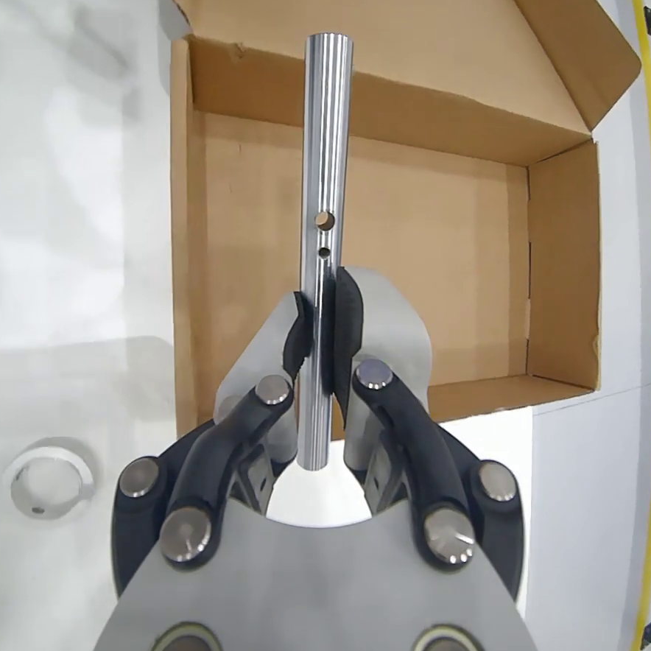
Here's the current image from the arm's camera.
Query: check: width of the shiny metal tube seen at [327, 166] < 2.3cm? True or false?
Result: true
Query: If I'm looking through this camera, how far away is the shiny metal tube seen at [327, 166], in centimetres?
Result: 10.4
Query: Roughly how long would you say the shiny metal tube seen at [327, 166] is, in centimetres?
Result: 14.7
